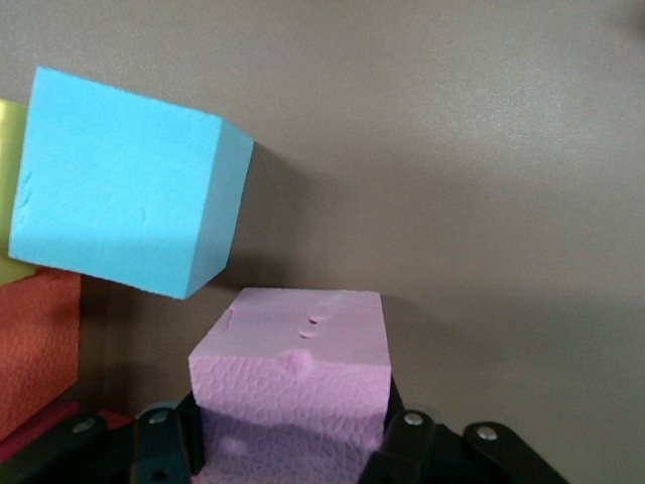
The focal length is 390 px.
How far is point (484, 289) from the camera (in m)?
0.188
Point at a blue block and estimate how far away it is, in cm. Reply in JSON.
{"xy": [131, 182], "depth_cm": 12.0}
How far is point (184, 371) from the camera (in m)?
0.191
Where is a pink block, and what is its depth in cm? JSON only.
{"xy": [292, 370], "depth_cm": 11.5}
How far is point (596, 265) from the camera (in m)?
0.188
